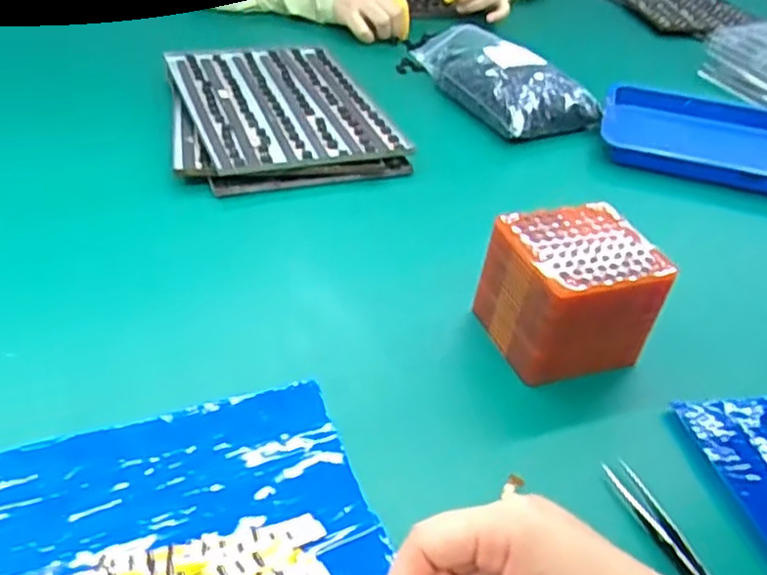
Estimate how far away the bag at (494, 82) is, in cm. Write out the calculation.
Endpoints: (436, 34), (579, 132)
Real span ≈ 18.9 cm
Span in the image = √((579 − 436)² + (132 − 34)²) = 173 px
Focal length ≈ 720 px
Distance = focal length × real span / span in the image = 720 × 18.9 / 173 = 78.7 cm
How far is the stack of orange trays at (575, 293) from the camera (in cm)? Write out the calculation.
Endpoints: (475, 291), (669, 291)
Real span ≈ 13.0 cm
Span in the image = 669 − 475 = 194 px
Distance = focal length × real span / span in the image = 720 × 13.0 / 194 = 48.2 cm
